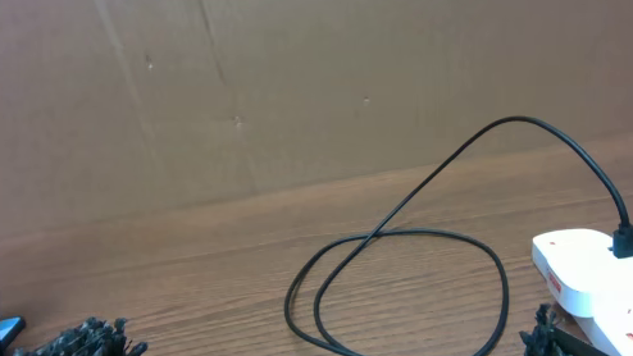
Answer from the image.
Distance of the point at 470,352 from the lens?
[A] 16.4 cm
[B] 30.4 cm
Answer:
[B]
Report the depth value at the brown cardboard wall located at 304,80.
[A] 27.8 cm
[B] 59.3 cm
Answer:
[B]
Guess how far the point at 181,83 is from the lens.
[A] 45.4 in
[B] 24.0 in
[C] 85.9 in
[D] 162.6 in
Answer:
[B]
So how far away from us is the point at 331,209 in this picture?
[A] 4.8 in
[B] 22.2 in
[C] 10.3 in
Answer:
[B]
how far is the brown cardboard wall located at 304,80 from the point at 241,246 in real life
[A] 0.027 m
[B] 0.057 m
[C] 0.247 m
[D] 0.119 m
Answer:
[C]
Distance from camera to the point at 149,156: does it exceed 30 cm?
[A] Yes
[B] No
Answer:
[A]
